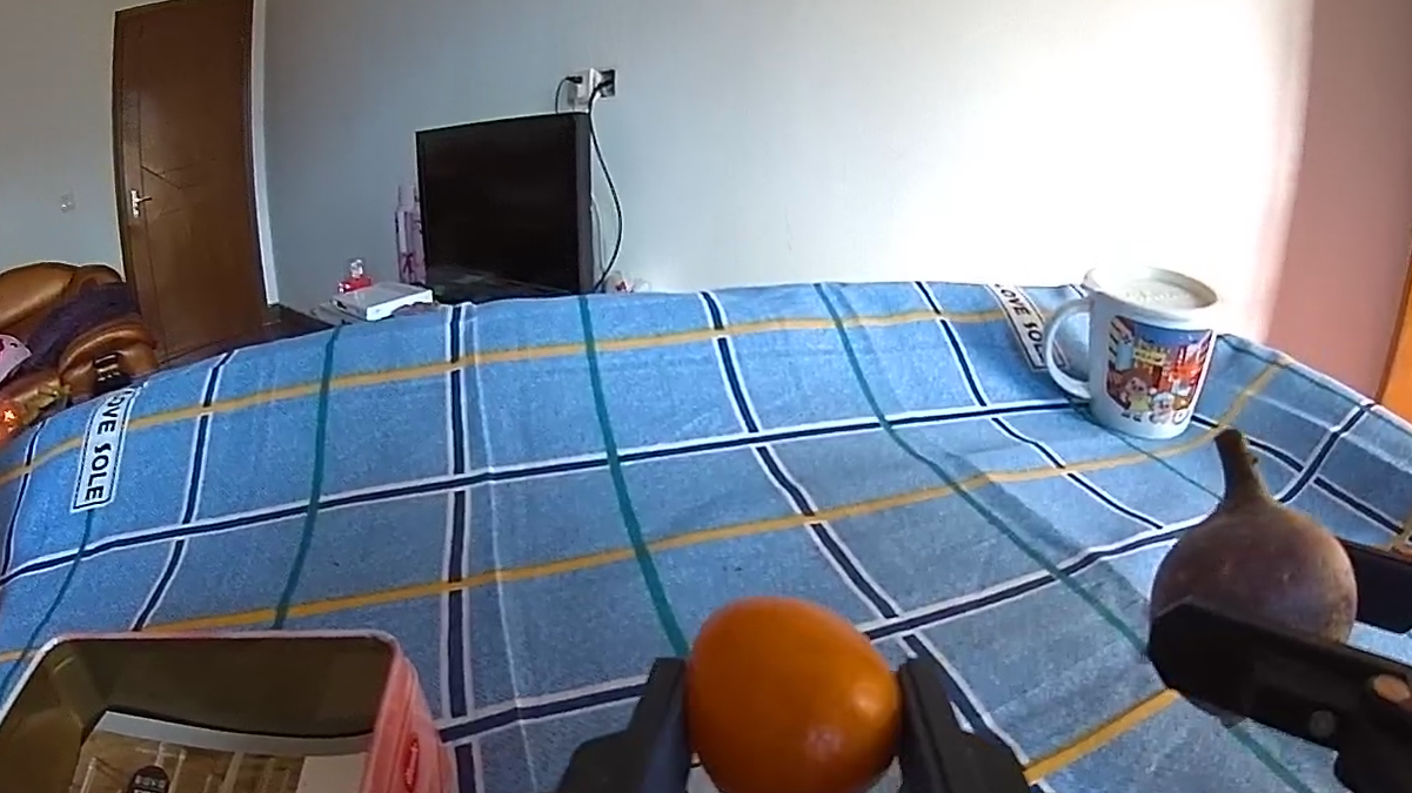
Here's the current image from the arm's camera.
If the camera photo were rotated 180 degrees, which side of the printed mug would the orange fruit at x=790, y=703 appear on: right or left?
Options: right | left
right
To set a cup down right next to the printed mug, which side of the image should it go on, left or right?
Options: left | right
right
Which fits the blank to make this false, closer to or farther from: 'the orange fruit at x=790, y=703 is ___ the camera than the printed mug'?
Options: closer to | farther from
farther from
Suppose the image is a map with north at the bottom. Is the orange fruit at x=790, y=703 north of the printed mug?
Options: no | yes
yes
